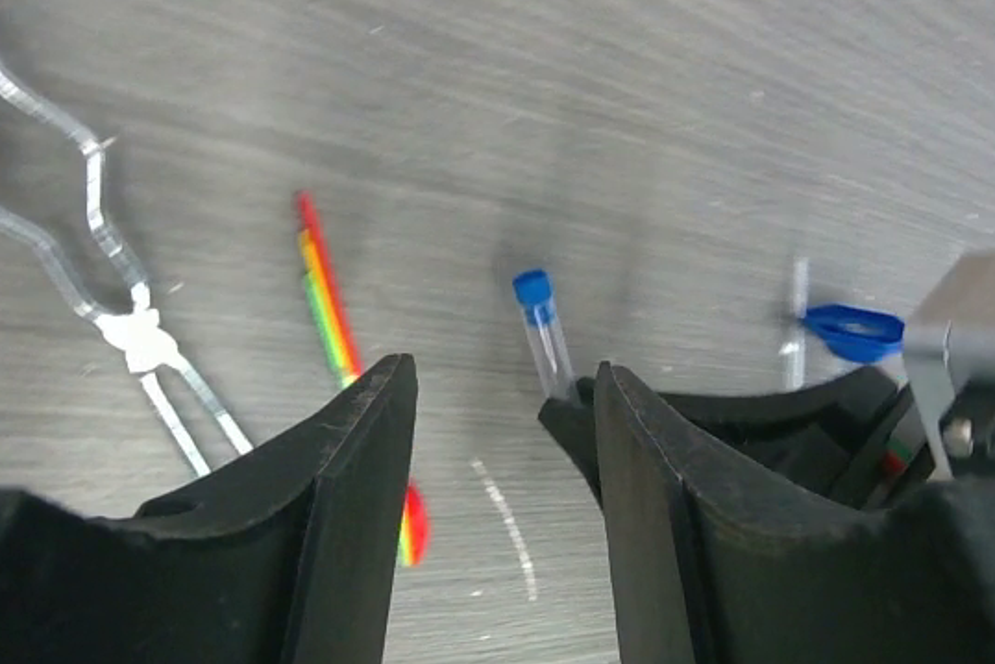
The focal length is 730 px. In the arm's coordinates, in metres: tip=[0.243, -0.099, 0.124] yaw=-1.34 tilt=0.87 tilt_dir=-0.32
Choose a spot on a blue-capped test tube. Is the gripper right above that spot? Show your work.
Blue-capped test tube: at (535, 291)
Going straight down, the gripper lands at: (335, 291)
Gap right in the image ≈ 0.067 m
Gap up in the image ≈ -0.002 m
Image right, in the arm's axes = (cos(yaw), sin(yaw)) = (cos(-1.34), sin(-1.34)) = (0.229, -0.973)
Image up, in the arm's axes = (-sin(yaw), cos(yaw)) = (0.973, 0.229)
Move = gap right × image right + gap up × image up = 0.067 × (0.229, -0.973) + (-0.002) × (0.973, 0.229) = (0.013, -0.066) m
Goal = tip + move = (0.243, -0.099) + (0.013, -0.066) = (0.256, -0.165) m
Distance to move = √(0.013² + (-0.066)²) = 0.067 m
Lined up (within 0.02 m)? 0.067 ≥ 0.02, so no
